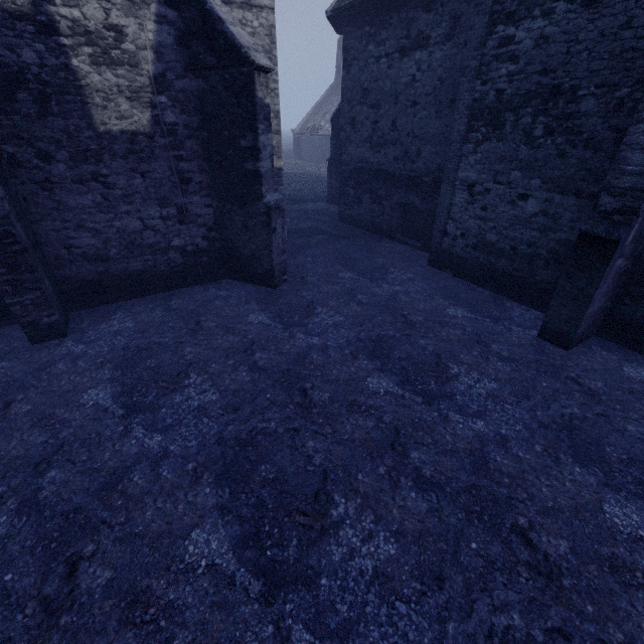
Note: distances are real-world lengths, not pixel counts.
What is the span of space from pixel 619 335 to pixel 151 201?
34.3 ft

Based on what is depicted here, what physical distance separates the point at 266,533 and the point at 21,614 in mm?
2236

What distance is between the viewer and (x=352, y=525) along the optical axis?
11.8ft

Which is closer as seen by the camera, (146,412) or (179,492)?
(179,492)

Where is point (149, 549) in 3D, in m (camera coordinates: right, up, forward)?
(-1.81, -2.39, 3.38)

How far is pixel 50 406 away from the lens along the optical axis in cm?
511

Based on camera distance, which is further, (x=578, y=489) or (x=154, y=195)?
(x=154, y=195)

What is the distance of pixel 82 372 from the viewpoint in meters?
5.79

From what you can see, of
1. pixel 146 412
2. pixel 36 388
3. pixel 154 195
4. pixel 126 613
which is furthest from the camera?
pixel 154 195

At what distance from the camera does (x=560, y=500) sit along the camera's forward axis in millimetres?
3826

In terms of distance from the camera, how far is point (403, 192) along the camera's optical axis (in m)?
11.2

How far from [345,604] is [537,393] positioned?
4338 millimetres

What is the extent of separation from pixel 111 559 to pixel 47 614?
547mm

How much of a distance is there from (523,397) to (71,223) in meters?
9.43

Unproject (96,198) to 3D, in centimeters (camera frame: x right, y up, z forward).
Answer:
(-486, 265, 693)

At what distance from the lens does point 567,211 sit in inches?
262

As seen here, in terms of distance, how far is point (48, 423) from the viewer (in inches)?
189

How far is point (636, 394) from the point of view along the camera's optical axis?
5.32m

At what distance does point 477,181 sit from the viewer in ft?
26.6

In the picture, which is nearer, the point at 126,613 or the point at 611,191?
the point at 126,613

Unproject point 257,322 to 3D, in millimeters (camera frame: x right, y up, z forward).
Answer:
(-1464, -11, 7262)

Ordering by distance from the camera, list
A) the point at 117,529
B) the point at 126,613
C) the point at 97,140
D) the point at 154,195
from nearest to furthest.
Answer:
the point at 126,613, the point at 117,529, the point at 97,140, the point at 154,195

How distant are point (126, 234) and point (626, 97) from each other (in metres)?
10.1
